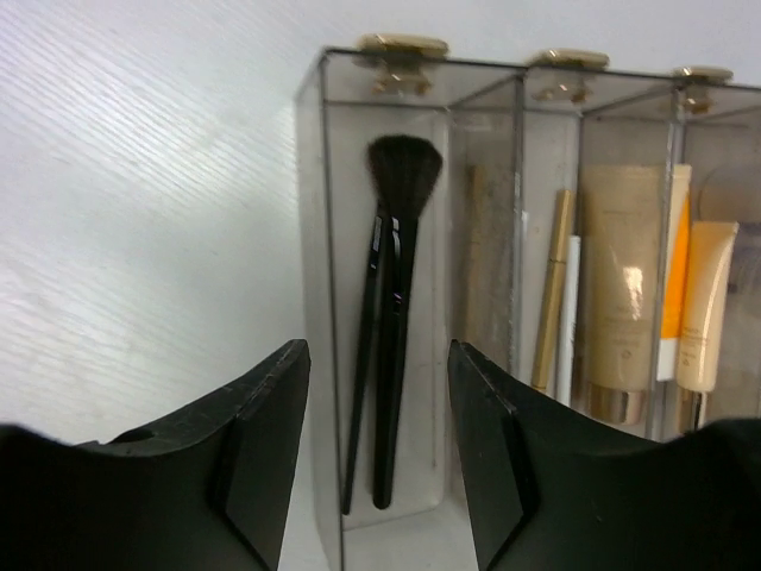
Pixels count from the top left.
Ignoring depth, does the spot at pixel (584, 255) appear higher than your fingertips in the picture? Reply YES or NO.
YES.
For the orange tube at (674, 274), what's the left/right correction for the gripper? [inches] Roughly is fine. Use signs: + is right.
7
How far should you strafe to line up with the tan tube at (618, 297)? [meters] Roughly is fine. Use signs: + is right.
0.13
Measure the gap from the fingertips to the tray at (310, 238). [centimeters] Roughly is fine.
9
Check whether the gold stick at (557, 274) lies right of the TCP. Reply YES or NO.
YES.
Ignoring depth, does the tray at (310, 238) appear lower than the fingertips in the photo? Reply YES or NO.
NO.
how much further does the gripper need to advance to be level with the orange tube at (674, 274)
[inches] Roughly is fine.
4
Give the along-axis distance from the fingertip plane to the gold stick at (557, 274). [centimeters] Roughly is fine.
10
